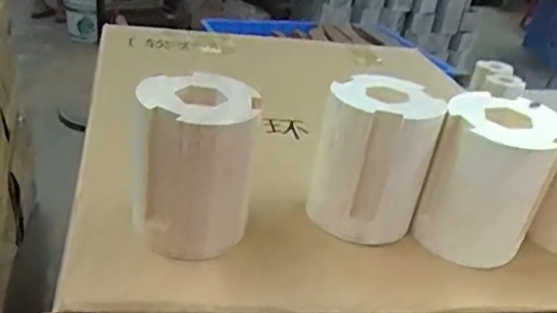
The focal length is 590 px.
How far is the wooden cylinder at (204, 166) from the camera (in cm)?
38.4
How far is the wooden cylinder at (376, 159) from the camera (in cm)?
42.6
